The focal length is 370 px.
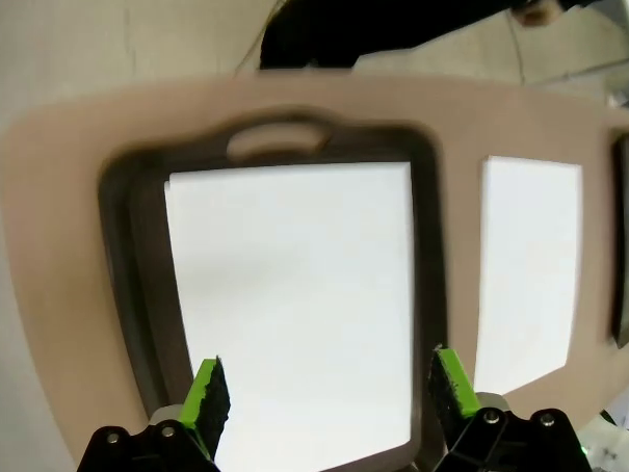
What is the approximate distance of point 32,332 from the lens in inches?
9.74

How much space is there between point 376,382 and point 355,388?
0.025m

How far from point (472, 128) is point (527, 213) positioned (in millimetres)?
134

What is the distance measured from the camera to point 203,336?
11.72 inches

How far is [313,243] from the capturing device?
1.057ft

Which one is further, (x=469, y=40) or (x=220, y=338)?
(x=469, y=40)

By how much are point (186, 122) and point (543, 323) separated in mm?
498

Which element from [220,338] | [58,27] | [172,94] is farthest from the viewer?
[58,27]

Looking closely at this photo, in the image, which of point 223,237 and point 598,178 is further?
point 598,178

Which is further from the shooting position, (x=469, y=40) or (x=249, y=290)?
(x=469, y=40)

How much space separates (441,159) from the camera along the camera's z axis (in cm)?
36.2

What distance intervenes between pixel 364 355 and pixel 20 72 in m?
1.366

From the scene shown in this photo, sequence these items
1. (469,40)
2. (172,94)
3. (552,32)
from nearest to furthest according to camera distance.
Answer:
(172,94) < (469,40) < (552,32)

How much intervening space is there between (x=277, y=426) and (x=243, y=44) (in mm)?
1202

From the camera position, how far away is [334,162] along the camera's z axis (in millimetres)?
321

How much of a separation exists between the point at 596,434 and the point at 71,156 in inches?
44.56

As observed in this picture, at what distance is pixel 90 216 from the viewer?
26.0 cm

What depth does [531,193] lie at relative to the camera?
0.415 meters

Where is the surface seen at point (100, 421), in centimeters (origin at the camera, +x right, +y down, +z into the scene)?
(-19.4, 16.4, 27.0)

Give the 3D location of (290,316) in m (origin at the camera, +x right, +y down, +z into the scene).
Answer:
(-0.021, 0.070, 0.321)

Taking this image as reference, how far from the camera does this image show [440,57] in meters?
1.375

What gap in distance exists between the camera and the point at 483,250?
1.287 feet

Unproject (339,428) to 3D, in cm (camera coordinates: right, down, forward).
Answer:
(2.6, 19.6, 34.6)
